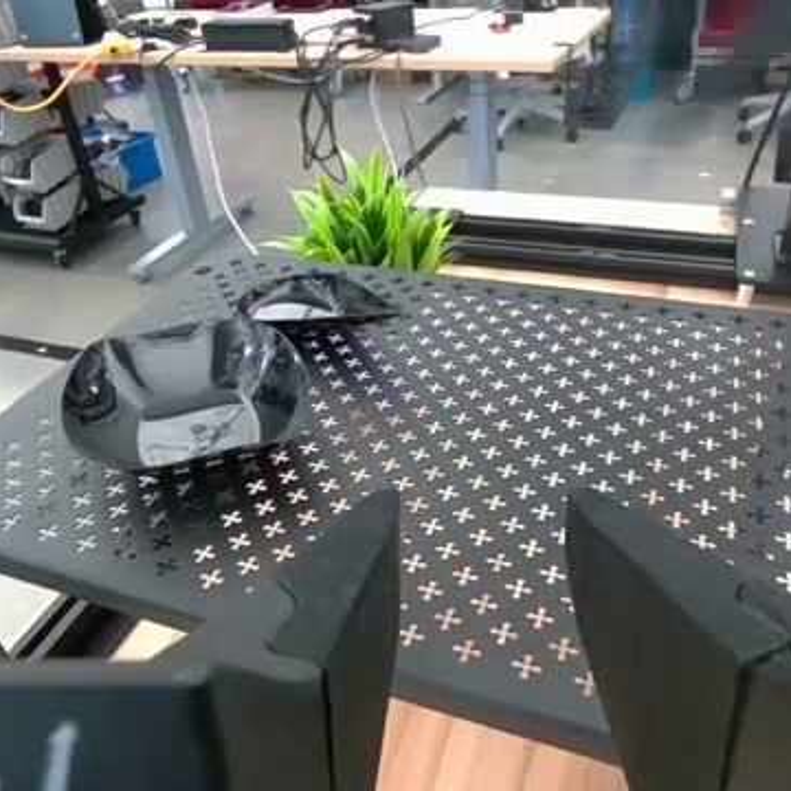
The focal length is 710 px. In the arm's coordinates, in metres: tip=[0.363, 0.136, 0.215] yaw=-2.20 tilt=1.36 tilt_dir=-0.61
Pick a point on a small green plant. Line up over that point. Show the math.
Small green plant: at (363, 209)
Where the gripper would land: below the picture
Offset right in the picture ~ -0.051 m
Offset up in the picture ~ 0.343 m
Picture right, in the arm's axes = (cos(yaw), sin(yaw)) = (cos(-2.20), sin(-2.20)) = (-0.589, -0.808)
Picture up, in the arm's axes = (-sin(yaw), cos(yaw)) = (0.808, -0.589)
Move = offset right * picture right + offset up * picture up = -0.051 * (-0.589, -0.808) + 0.343 * (0.808, -0.589) = (0.307, -0.161) m
New position = tip + move = (0.363, 0.136) + (0.307, -0.161) = (0.670, -0.025) m
Length of the move = sqrt(0.307**2 + (-0.161)**2) = 0.347 m
Already lined up (within 0.02 m)? 0.347 >= 0.02, so no
